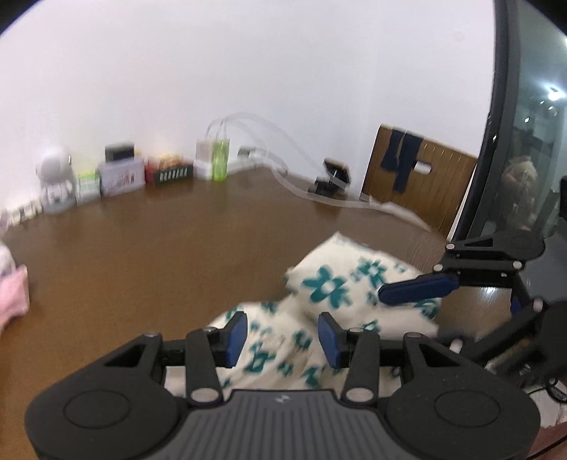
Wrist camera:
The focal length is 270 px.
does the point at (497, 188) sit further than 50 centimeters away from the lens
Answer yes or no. Yes.
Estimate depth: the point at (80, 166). It's about 44.1 centimeters away.
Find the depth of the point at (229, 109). The point at (229, 109) sits about 65.4 centimeters away.
